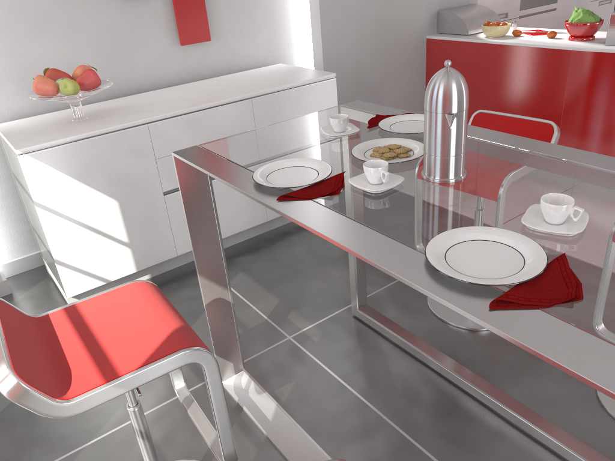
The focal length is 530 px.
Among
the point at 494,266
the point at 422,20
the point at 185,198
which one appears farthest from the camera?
the point at 422,20

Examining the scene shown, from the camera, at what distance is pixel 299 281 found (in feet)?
9.26

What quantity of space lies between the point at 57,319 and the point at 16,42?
2031mm

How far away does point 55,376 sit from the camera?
46.6 inches

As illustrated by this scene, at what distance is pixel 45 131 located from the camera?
2569mm

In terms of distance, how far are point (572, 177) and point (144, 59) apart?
8.70ft

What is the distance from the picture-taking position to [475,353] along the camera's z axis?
2.22 meters

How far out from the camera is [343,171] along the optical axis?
145 cm

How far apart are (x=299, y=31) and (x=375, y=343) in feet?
7.89

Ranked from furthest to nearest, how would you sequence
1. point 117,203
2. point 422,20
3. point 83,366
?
1. point 422,20
2. point 117,203
3. point 83,366

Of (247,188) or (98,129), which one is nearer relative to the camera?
(247,188)

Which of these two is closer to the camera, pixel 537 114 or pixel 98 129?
pixel 98 129

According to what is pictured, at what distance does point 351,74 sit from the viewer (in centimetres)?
389

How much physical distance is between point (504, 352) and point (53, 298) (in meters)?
2.29

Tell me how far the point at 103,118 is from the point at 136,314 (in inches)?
64.6

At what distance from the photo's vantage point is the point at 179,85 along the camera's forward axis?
3280 millimetres

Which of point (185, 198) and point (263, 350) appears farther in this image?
point (263, 350)

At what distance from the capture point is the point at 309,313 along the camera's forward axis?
257 centimetres

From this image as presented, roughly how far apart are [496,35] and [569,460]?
306 centimetres

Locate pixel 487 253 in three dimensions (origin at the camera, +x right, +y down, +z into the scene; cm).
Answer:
(34, 4, 101)

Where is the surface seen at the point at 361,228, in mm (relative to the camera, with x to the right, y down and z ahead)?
(117, -5, 1145)

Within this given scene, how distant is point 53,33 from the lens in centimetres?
286

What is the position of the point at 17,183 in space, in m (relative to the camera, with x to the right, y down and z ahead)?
(-1.53, -0.25, 2.81)
